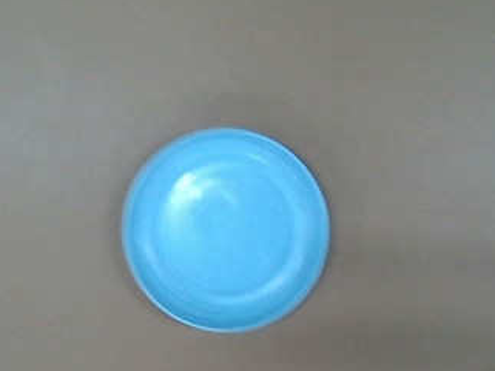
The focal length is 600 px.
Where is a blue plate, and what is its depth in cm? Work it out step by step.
Position in the image: (224, 210)
Edge pixels: (152, 157), (298, 302)
Apparent size = sqrt((298 - 152)^2 + (302 - 157)^2) = 206 px
Real size: about 20.2 cm
Distance from the camera = focal length * real size / apparent size = 600 * 20.2 / 206 = 58.8 cm
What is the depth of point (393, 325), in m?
0.627
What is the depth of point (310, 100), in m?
0.596
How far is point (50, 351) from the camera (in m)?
0.619
